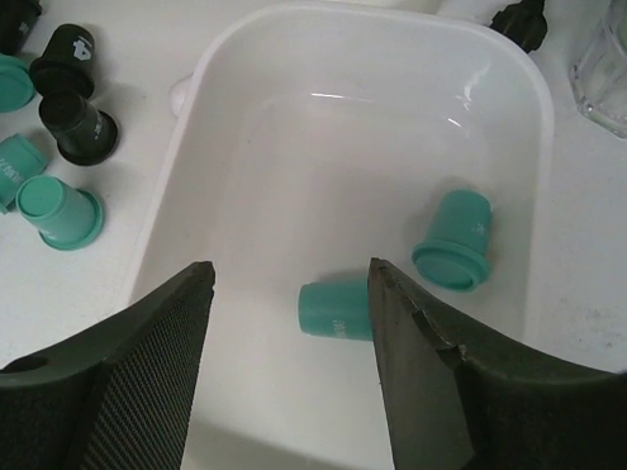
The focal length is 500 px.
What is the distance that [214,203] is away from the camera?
0.895 ft

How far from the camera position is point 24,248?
0.28m

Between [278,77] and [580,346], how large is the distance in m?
0.21

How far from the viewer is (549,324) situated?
0.26 metres

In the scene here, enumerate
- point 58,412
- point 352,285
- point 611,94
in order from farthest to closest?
point 611,94 → point 352,285 → point 58,412

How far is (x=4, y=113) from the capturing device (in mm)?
306

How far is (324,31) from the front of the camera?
0.822ft

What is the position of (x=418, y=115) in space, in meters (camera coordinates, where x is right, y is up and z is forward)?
(0.060, 0.068, 0.285)

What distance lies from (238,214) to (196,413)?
10.6cm

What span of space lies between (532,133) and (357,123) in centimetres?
9.8

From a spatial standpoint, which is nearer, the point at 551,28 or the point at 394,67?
the point at 394,67

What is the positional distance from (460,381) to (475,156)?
0.23 m

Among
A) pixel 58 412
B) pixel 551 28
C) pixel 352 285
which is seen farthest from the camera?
pixel 551 28

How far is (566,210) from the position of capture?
10.64 inches

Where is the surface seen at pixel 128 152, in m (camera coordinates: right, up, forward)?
(-0.112, 0.050, 0.295)

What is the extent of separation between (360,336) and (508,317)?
6.5 centimetres

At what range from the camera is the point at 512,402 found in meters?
0.05

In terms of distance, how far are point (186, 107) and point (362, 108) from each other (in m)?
0.11

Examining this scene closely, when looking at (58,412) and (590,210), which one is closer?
(58,412)

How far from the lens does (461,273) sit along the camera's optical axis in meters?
0.24

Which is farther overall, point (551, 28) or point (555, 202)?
point (551, 28)

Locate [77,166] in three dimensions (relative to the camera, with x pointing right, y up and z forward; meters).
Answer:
(-0.143, 0.041, 0.293)

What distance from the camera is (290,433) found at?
0.25m
